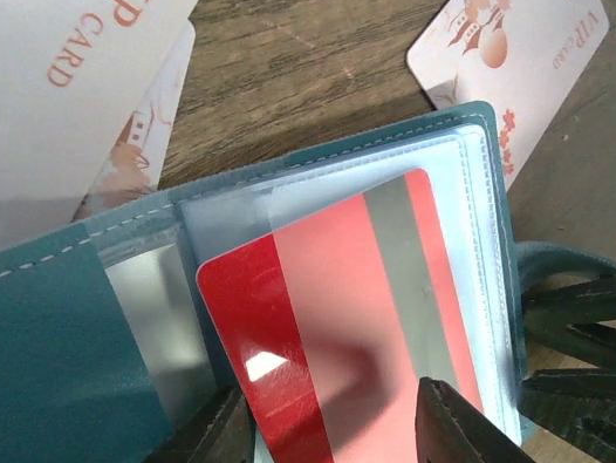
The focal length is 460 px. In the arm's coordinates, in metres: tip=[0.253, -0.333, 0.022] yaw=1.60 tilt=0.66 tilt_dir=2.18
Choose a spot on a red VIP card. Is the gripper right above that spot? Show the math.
Red VIP card: pixel (334, 308)
Going straight down, the gripper lands at: (335, 408)
Offset right in the picture ~ 0.000 m
Offset up in the picture ~ 0.021 m
Picture right, in the arm's axes = (cos(yaw), sin(yaw)) = (cos(1.60), sin(1.60)) = (-0.029, 1.000)
Picture up, in the arm's axes = (-sin(yaw), cos(yaw)) = (-1.000, -0.029)
Move = offset right * picture right + offset up * picture up = 0.000 * (-0.029, 1.000) + 0.021 * (-1.000, -0.029) = (-0.021, -0.001) m
New position = tip + move = (0.253, -0.333) + (-0.021, -0.001) = (0.232, -0.334) m
Length of the move = sqrt((-0.021)**2 + (-0.001)**2) = 0.021 m
Lined up (within 0.02 m)? 0.021 >= 0.02, so no
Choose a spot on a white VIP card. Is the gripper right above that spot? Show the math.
White VIP card: pixel (511, 43)
Going straight down, the gripper lands at: (335, 408)
Offset right in the picture ~ 0.072 m
Offset up in the picture ~ 0.089 m
Picture right, in the arm's axes = (cos(yaw), sin(yaw)) = (cos(1.60), sin(1.60)) = (-0.029, 1.000)
Picture up, in the arm's axes = (-sin(yaw), cos(yaw)) = (-1.000, -0.029)
Move = offset right * picture right + offset up * picture up = 0.072 * (-0.029, 1.000) + 0.089 * (-1.000, -0.029) = (-0.091, 0.069) m
New position = tip + move = (0.253, -0.333) + (-0.091, 0.069) = (0.162, -0.264) m
Length of the move = sqrt((-0.091)**2 + 0.069**2) = 0.114 m
Lined up (within 0.02 m)? 0.114 >= 0.02, so no
